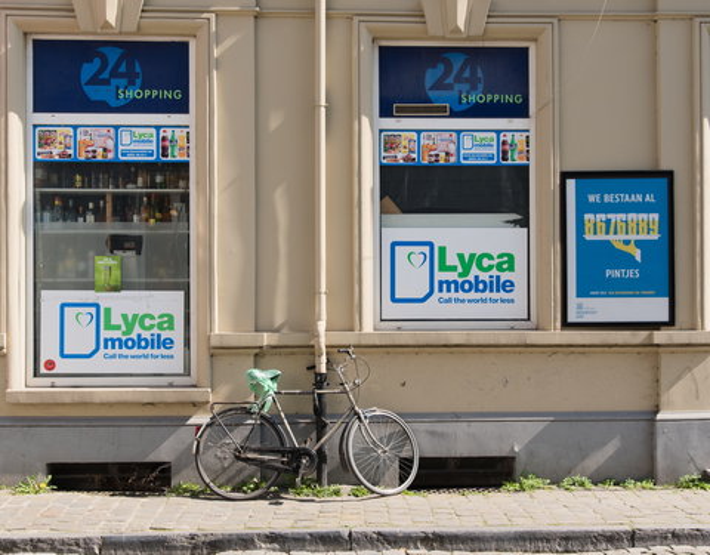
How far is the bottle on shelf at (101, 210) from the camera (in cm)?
791.4
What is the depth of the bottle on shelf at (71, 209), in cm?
789.5
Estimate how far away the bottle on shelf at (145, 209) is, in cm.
791.4
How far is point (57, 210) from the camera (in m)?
7.887
